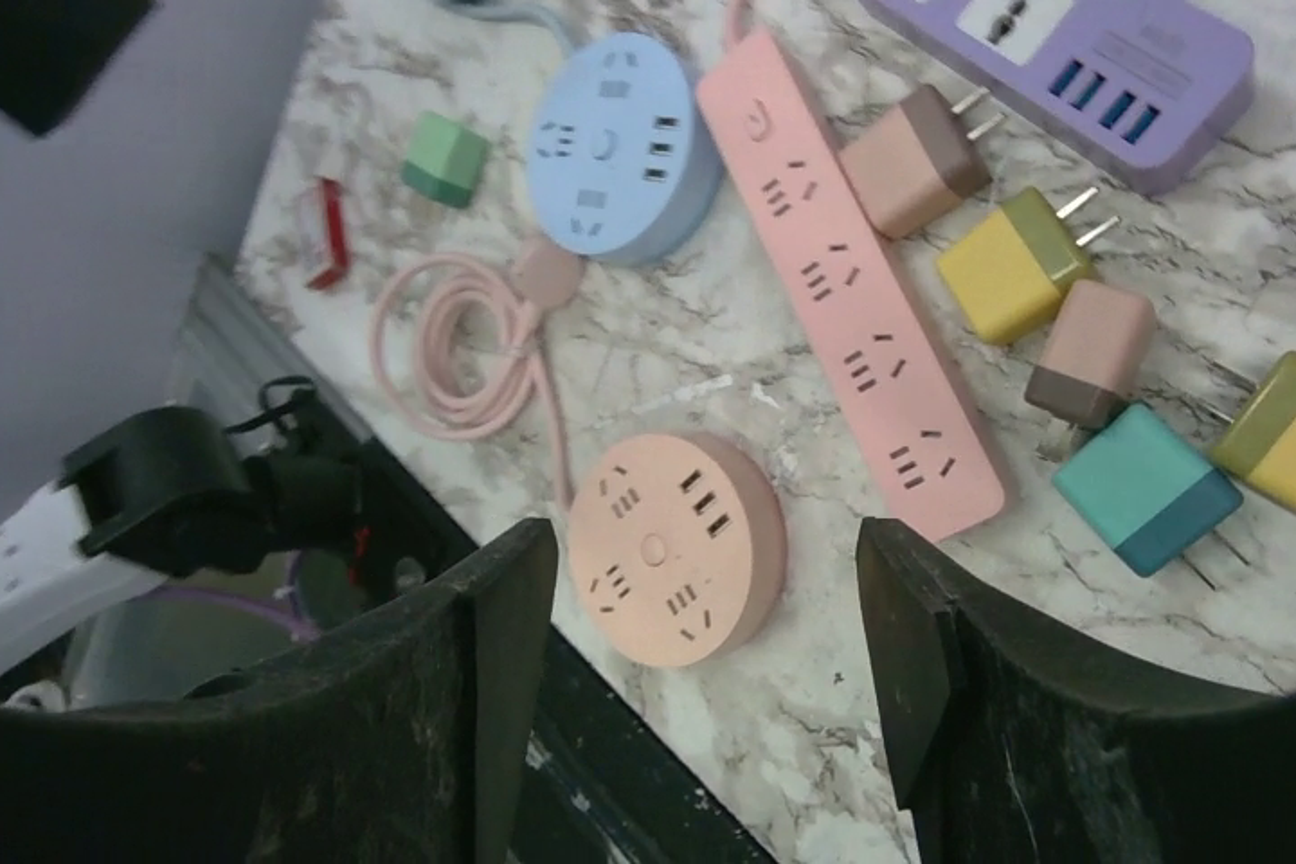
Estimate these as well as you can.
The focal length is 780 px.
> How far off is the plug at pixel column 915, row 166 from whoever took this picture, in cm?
30.0
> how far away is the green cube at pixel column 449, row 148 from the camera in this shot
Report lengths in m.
0.452
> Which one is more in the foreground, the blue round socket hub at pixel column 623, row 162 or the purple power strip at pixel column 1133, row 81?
purple power strip
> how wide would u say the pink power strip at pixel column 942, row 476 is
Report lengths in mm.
46
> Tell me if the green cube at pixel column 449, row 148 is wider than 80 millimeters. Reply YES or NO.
NO
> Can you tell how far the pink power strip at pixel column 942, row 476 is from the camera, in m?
0.291
